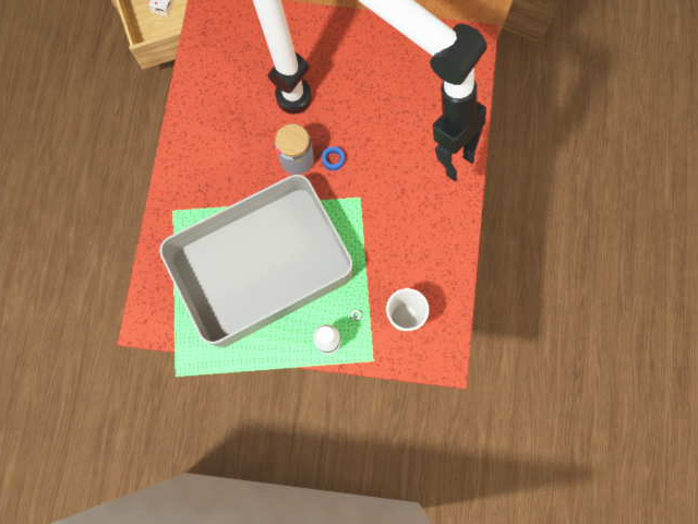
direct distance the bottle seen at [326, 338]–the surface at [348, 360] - 0.5 ft
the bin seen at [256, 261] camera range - 4.4 ft
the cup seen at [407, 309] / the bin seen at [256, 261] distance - 1.1 ft
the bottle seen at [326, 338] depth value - 3.9 ft
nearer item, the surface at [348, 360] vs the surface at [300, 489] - The surface at [348, 360]
